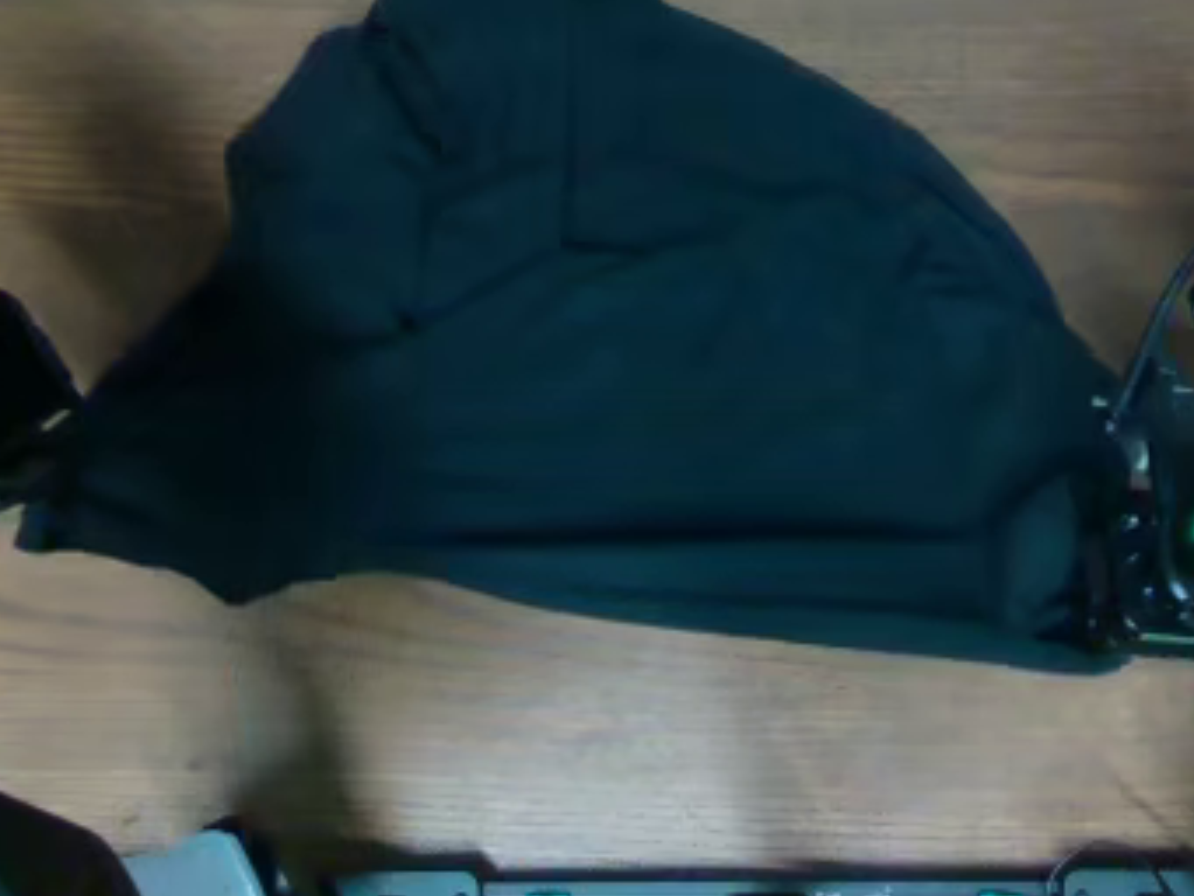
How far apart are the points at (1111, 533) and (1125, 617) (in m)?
0.037
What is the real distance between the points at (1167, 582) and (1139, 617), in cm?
2.4
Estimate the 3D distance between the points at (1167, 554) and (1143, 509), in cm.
2.3
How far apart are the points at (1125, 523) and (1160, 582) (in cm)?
2.9
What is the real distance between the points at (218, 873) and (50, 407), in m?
0.206
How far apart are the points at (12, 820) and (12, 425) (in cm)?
25.4
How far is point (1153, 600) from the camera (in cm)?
67.5
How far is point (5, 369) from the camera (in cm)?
66.1
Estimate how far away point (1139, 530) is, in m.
0.691
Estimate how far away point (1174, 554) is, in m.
0.679
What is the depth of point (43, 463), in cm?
67.5
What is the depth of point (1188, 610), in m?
0.679
